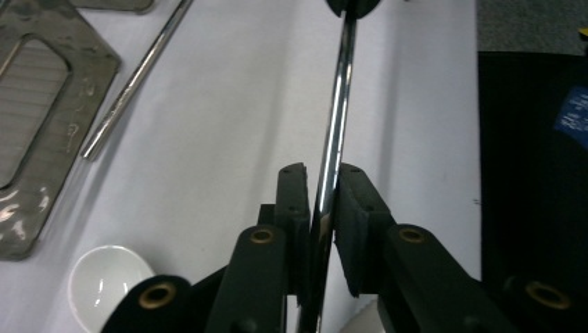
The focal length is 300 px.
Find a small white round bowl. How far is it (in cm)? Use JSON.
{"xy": [104, 285], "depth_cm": 16.7}
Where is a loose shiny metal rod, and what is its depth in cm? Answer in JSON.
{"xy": [133, 77], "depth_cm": 21.6}
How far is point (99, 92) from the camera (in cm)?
20.4
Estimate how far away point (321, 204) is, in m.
0.09
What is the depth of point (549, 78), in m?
0.24
